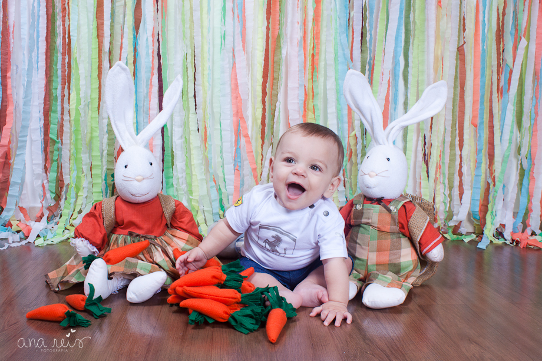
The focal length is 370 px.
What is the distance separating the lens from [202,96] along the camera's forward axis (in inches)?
61.2

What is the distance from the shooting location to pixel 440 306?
0.95m

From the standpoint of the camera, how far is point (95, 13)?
1490 mm

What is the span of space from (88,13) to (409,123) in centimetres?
131

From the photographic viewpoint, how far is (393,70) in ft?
5.27

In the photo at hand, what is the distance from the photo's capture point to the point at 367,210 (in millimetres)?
1135

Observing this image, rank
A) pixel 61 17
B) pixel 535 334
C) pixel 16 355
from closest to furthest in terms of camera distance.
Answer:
pixel 16 355
pixel 535 334
pixel 61 17

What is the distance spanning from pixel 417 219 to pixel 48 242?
4.24 ft

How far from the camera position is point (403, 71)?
162cm

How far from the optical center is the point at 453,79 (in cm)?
162

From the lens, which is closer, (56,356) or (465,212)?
(56,356)

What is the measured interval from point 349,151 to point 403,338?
95cm

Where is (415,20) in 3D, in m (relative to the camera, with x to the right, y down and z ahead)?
(0.62, -0.69, 1.59)

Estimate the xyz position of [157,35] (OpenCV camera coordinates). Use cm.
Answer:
(-46, -59, 151)

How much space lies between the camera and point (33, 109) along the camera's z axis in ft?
4.96

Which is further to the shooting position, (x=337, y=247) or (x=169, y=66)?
(x=169, y=66)

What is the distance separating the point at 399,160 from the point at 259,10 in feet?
2.89

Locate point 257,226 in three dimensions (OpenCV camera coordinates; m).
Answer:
(-0.04, 0.13, 1.05)

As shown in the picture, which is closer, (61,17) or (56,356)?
(56,356)

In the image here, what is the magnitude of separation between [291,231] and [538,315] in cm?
63

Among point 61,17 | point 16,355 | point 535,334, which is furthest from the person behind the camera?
point 61,17

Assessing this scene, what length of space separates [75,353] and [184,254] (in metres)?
0.40

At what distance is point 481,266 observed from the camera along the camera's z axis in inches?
49.7
